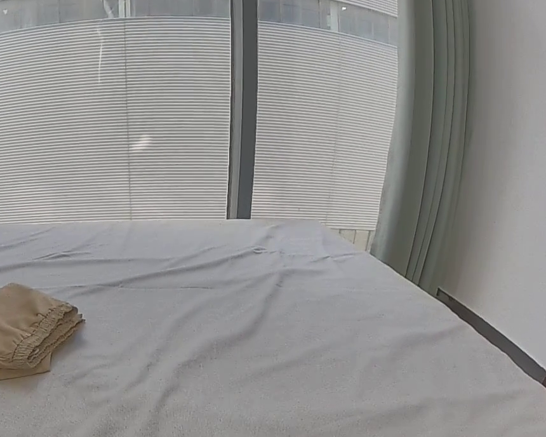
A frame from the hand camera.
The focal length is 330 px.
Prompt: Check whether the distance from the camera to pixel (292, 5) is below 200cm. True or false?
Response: true

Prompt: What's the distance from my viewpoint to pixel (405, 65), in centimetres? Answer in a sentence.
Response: In camera coordinates, pixel (405, 65) has a depth of 151.1cm.

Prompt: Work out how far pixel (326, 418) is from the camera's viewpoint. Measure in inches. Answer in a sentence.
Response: Relative to the camera, pixel (326, 418) sits at a depth of 16.3in.

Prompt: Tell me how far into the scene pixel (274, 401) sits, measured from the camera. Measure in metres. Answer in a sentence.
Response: From where the picture was taken, pixel (274, 401) is about 0.431m away.

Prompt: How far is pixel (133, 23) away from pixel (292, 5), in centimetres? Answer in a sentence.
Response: Pixel (292, 5) lies at a distance from pixel (133, 23) of about 69.3cm.

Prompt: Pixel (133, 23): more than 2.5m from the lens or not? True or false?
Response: false

